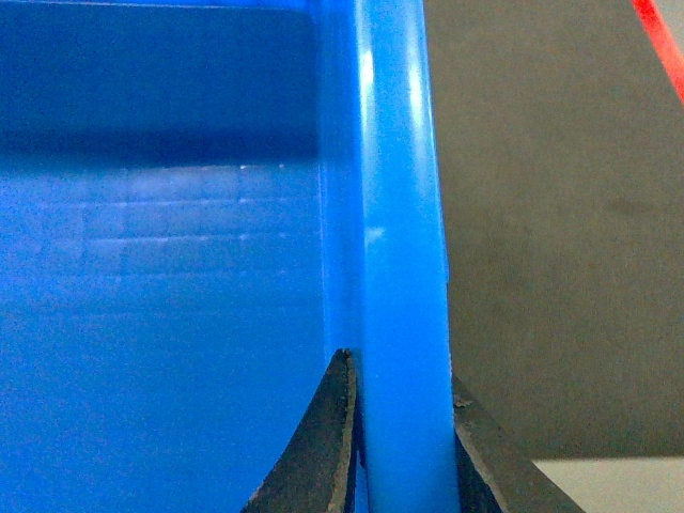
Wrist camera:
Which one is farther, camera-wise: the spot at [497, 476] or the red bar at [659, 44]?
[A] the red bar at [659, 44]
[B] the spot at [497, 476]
[A] the red bar at [659, 44]
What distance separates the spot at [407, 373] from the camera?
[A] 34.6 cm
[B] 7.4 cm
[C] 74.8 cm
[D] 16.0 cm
[B] 7.4 cm
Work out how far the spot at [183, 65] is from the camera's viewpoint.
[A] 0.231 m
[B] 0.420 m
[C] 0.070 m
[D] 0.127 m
[A] 0.231 m
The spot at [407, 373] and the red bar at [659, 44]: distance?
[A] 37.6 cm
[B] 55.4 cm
[B] 55.4 cm
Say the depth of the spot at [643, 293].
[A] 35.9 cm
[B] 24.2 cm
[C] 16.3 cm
[A] 35.9 cm
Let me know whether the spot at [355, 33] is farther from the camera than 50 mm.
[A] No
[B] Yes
[B] Yes
